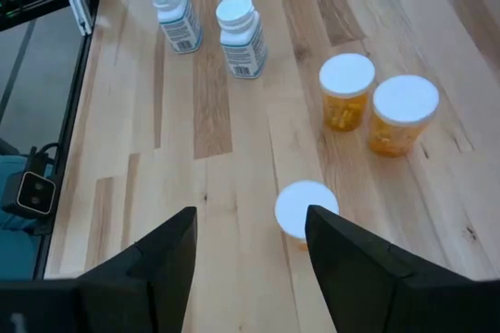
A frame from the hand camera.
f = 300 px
Picture this frame reflected across its horizontal center line. On which side of the white bottle @ 237,15, left or right, does the white cap @ 406,93 land?
Answer:
right
Sweeping your eyes across this photo in one direction, from which side, left or right, should you start so that the white bottle @ 237,15 is seen before the white cap @ 406,93?
Answer:
left
